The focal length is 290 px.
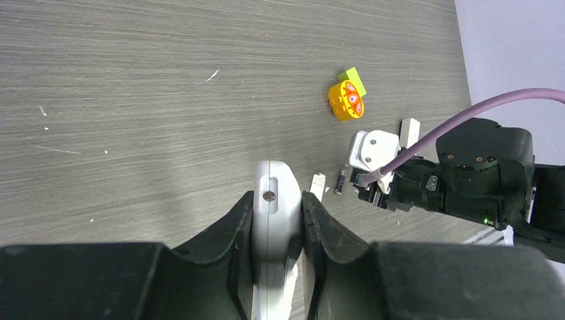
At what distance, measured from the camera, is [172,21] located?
0.358 m

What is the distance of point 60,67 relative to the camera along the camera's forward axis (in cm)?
29.5

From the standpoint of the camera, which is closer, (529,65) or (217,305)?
(217,305)

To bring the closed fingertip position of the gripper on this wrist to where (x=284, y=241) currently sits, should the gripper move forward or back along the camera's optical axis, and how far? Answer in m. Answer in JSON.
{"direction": "back", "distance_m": 0.037}

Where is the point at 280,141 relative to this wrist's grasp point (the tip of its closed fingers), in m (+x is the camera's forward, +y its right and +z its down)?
(0.276, 0.001, -0.047)

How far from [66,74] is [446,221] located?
0.706 m

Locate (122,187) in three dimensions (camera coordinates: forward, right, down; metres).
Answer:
(0.314, -0.176, 0.029)

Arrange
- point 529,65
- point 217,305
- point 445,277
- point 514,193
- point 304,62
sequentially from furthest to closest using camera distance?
1. point 529,65
2. point 304,62
3. point 514,193
4. point 217,305
5. point 445,277

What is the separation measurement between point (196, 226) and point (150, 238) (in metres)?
0.053

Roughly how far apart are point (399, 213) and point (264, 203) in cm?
49.6

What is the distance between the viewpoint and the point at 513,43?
0.661 metres

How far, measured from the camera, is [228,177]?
37.9 centimetres

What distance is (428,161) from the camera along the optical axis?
13.38 inches

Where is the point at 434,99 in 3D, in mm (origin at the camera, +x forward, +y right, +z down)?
(643, 341, -137)

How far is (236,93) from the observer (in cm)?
39.5

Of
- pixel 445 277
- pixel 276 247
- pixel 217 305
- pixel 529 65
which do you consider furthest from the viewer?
pixel 529 65

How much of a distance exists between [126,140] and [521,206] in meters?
0.401

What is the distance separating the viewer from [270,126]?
16.47 inches

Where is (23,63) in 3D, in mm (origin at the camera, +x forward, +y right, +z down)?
(280, -254, -96)

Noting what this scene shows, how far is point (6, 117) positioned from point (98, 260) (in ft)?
1.117

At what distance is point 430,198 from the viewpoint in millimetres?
325

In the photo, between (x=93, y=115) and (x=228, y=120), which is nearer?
(x=93, y=115)

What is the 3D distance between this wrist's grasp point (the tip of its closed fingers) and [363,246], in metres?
0.076

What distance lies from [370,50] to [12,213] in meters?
0.566

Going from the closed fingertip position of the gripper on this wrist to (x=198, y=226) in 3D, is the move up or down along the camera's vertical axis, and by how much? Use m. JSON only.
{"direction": "down", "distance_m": 0.062}

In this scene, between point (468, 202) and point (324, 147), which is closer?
point (468, 202)

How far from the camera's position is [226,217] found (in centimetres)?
10.4
